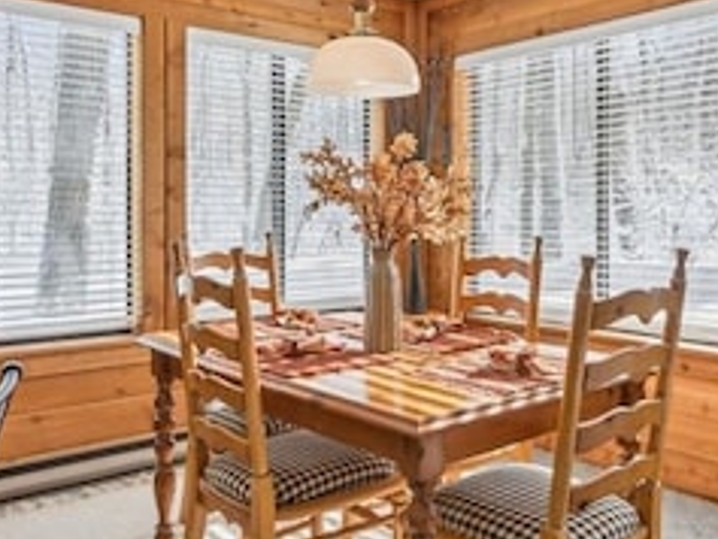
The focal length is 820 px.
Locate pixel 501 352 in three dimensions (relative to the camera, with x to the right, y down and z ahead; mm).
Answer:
(428, 238, 2440)

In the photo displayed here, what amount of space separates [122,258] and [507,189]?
2079 mm

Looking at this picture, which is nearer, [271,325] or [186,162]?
[271,325]

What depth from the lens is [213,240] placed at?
4.35 meters

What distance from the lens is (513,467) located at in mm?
2226

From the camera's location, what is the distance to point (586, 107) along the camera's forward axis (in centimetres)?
409

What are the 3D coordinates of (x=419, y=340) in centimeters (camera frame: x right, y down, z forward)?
(21, 23, 279)

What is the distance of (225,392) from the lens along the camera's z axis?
2.30 m

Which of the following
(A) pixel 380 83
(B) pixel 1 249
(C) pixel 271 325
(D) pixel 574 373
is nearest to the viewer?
(D) pixel 574 373

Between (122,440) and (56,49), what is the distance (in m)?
1.83

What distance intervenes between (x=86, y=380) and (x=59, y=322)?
290 mm

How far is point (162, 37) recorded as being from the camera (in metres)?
4.05

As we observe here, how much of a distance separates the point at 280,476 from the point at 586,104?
265 centimetres

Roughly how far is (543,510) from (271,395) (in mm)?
779

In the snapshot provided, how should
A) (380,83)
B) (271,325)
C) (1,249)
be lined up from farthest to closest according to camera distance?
1. (1,249)
2. (271,325)
3. (380,83)

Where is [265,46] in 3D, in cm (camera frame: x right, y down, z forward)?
(-50, -122, 441)

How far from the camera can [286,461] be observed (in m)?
2.38

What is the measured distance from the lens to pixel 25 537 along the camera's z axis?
128 inches

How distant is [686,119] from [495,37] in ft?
4.32

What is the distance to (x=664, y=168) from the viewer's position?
3721mm

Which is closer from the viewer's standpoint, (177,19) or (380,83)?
(380,83)

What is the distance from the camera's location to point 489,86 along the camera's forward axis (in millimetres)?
4667

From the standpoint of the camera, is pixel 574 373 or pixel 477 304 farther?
pixel 477 304
